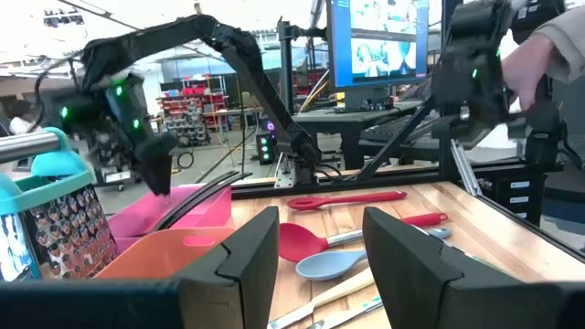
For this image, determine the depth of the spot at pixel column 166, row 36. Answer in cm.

Its depth is about 51.9 centimeters.

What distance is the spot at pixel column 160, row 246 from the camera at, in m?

0.423 meters.

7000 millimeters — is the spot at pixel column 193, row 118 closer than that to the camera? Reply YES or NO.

YES

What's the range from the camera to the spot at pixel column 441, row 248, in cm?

It's 7.2 centimeters away.

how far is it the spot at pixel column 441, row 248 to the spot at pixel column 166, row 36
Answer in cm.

Looks like 57.6 centimeters.

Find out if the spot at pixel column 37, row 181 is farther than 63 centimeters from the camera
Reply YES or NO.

NO

